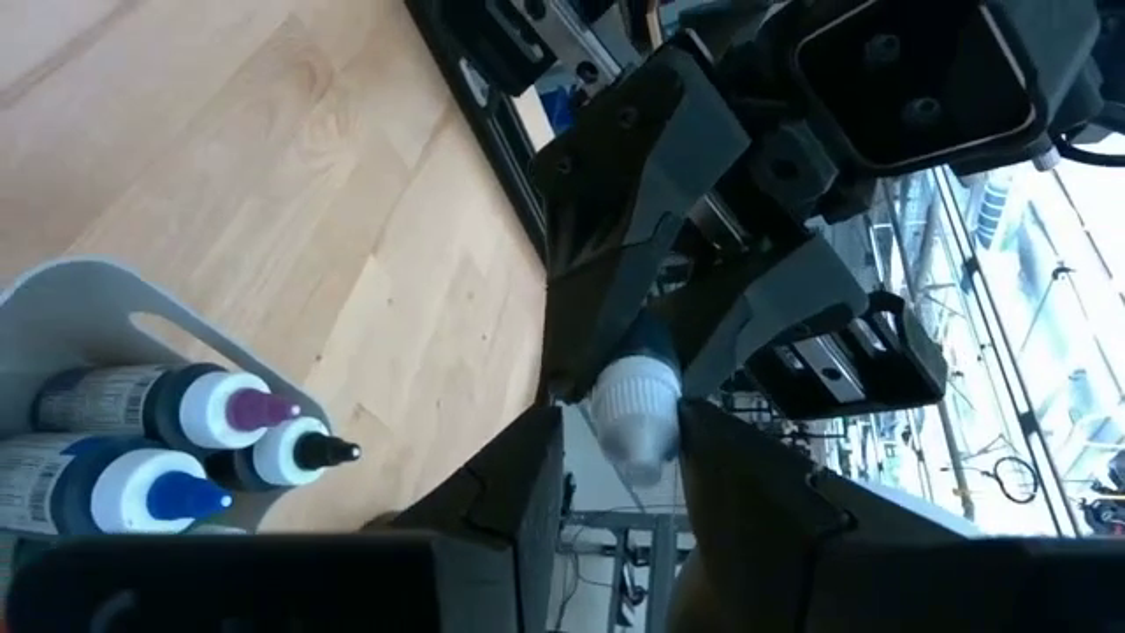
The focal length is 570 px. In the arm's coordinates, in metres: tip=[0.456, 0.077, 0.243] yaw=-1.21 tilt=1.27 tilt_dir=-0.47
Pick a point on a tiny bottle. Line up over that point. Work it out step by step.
Tiny bottle: at (299, 449)
Spot straight below the gripper: (75, 453)
Error right in the image ~ 0.062 m
Error up in the image ~ 0.008 m
Image right, in the arm's axes = (cos(yaw), sin(yaw)) = (cos(-1.21), sin(-1.21)) = (0.353, -0.936)
Image up, in the arm's axes = (-sin(yaw), cos(yaw)) = (0.936, 0.353)
Move = error right * image right + error up * image up = 0.062 * (0.353, -0.936) + 0.008 * (0.936, 0.353) = (0.029, -0.055) m
Target = tip + move = (0.456, 0.077) + (0.029, -0.055) = (0.485, 0.022) m
Length of the move = sqrt(0.029**2 + (-0.055)**2) = 0.062 m
Lined up before moving (within 0.02 m)? 0.062 >= 0.02, so no
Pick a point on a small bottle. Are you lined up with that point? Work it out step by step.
Small bottle: at (201, 407)
Spot straight below the gripper: (75, 453)
Error right in the image ~ 0.021 m
Error up in the image ~ 0.017 m
Image right, in the arm's axes = (cos(yaw), sin(yaw)) = (cos(-1.21), sin(-1.21)) = (0.353, -0.936)
Image up, in the arm's axes = (-sin(yaw), cos(yaw)) = (0.936, 0.353)
Move = error right * image right + error up * image up = 0.021 * (0.353, -0.936) + 0.017 * (0.936, 0.353) = (0.023, -0.014) m
Target = tip + move = (0.456, 0.077) + (0.023, -0.014) = (0.479, 0.063) m
Length of the move = sqrt(0.023**2 + (-0.014)**2) = 0.027 m
Lined up (within 0.02 m)? 0.027 >= 0.02, so no
